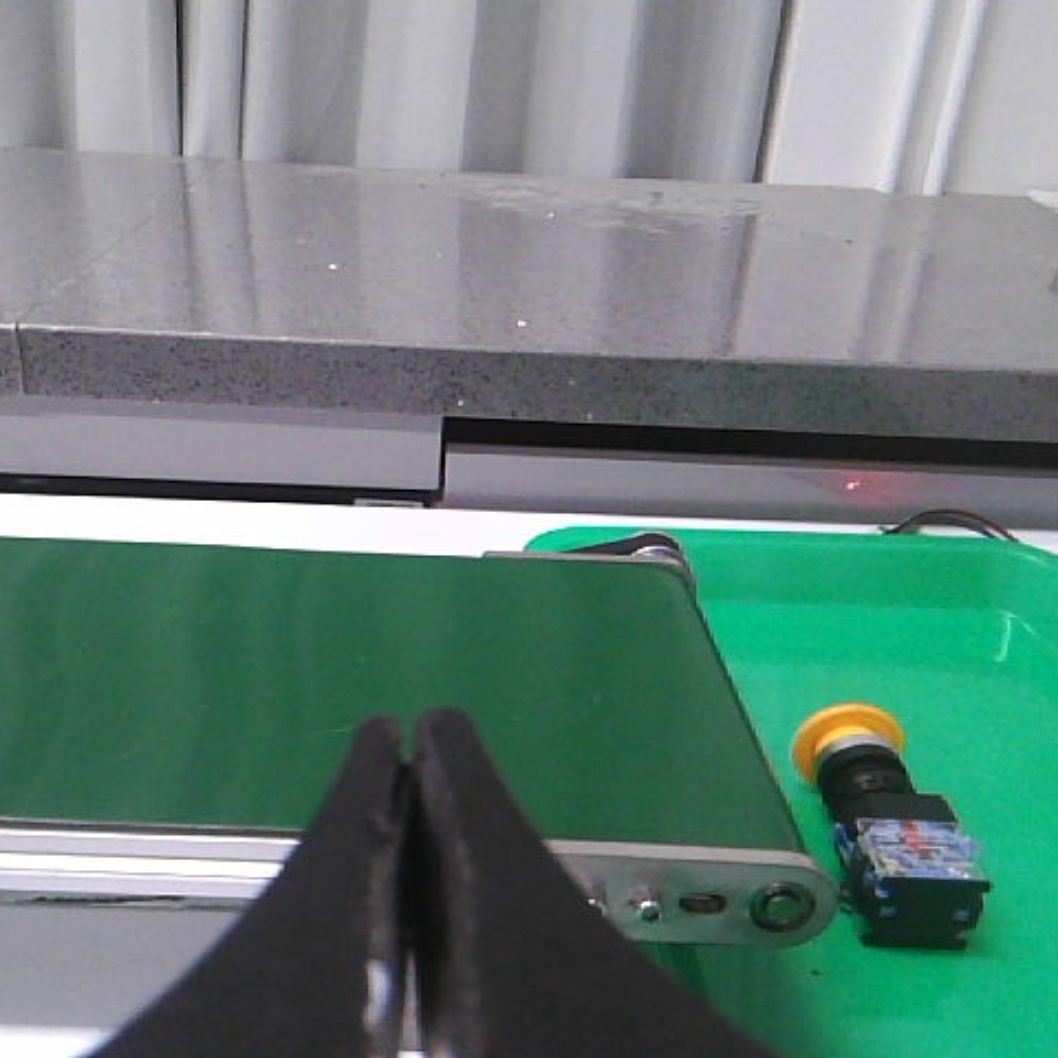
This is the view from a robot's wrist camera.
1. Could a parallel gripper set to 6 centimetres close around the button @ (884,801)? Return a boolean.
True
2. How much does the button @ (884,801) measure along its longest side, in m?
0.08 metres.
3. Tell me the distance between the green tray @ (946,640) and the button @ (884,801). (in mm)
182 millimetres.
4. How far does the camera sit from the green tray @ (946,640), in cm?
50 centimetres.
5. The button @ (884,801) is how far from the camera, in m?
0.35 metres.
